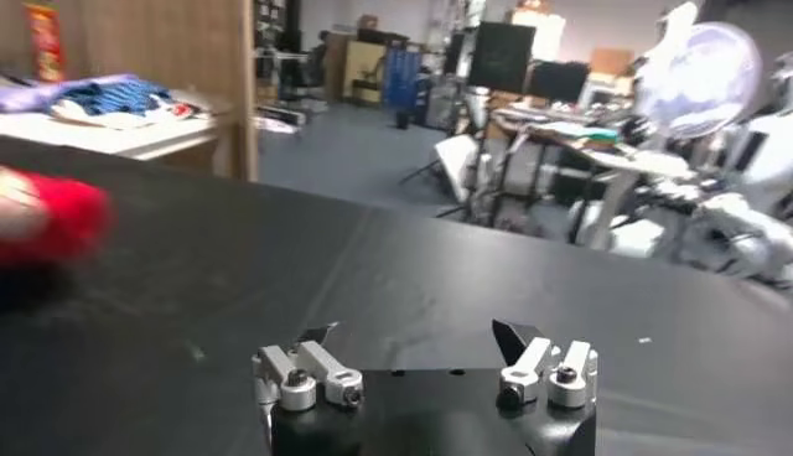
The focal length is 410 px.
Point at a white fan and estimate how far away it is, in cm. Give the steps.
Location: (700, 73)
Edge pixels: (668, 59), (741, 111)
Size in the image = √((741 − 668)² + (111 − 59)²) = 90 px
True size ≈ 28.0 cm
Depth = focal length × true size / size in the image = 410 × 28.0 / 90 = 127.6 cm
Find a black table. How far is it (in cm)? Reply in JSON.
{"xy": [409, 285], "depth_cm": 47.0}
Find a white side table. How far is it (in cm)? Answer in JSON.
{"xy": [124, 135], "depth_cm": 85.8}
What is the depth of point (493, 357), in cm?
37.8
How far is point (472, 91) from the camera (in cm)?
354.9
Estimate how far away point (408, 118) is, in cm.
595.7
